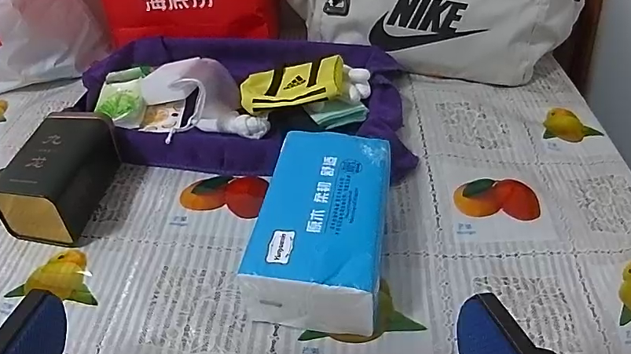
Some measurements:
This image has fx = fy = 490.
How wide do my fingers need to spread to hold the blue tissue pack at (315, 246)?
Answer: about 87 millimeters
